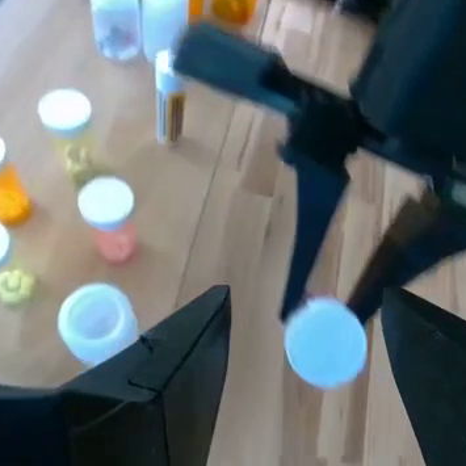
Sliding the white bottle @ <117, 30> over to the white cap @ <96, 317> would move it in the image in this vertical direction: down.
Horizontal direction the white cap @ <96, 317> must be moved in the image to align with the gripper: right.
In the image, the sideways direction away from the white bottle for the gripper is right.
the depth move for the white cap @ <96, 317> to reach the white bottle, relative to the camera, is farther
